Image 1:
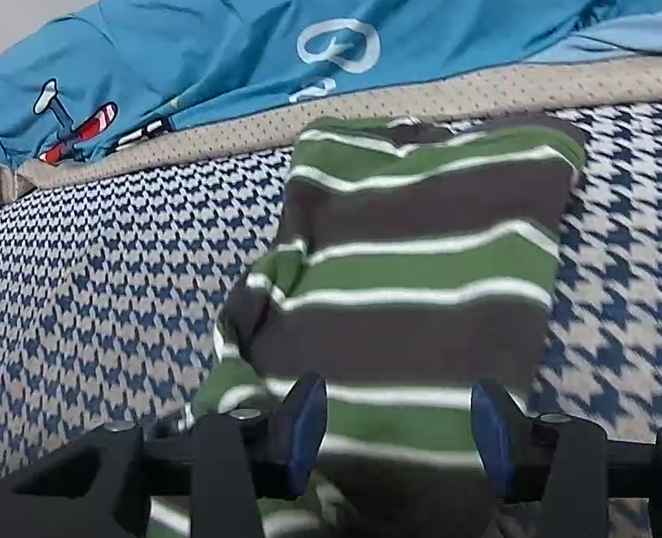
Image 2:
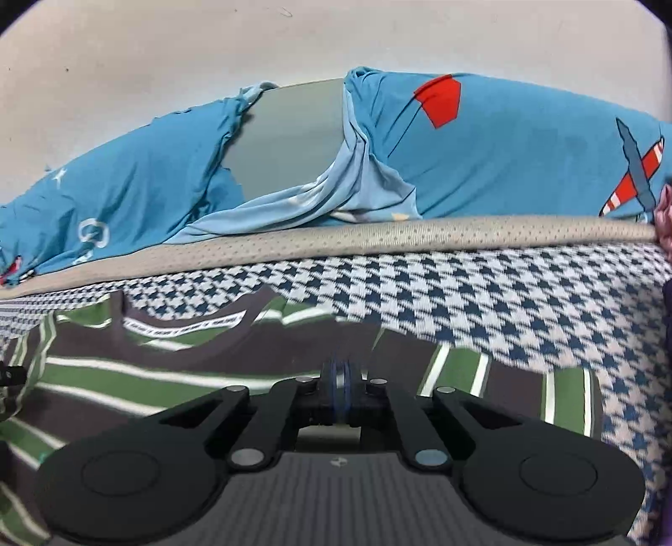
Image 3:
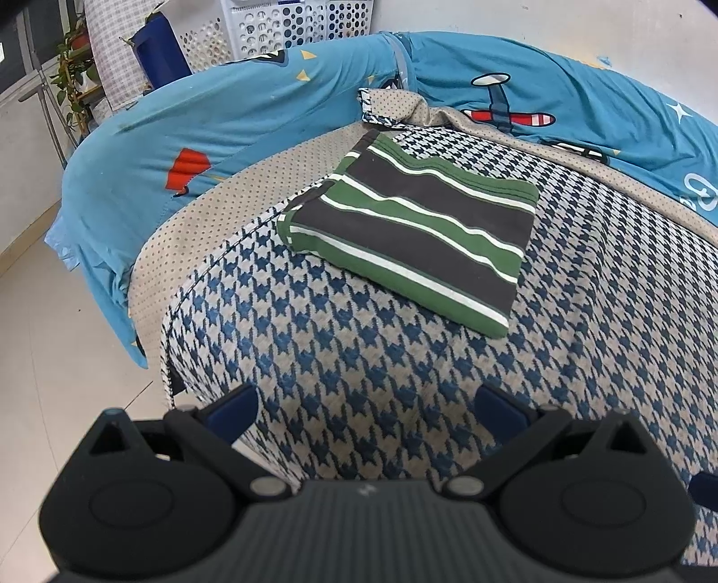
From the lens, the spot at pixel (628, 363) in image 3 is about nine inches away.
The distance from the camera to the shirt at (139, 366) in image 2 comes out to eight inches.
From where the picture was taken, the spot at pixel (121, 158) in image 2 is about twelve inches away.
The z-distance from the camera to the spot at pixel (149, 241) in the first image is seventeen inches.
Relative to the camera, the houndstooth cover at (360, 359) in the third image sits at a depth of nine inches.
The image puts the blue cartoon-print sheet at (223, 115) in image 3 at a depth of twelve inches.
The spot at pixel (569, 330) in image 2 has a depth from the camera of seven inches.
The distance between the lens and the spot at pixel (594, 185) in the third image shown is fifteen inches.
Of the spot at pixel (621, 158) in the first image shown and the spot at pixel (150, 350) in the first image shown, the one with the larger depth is the spot at pixel (150, 350) in the first image shown.
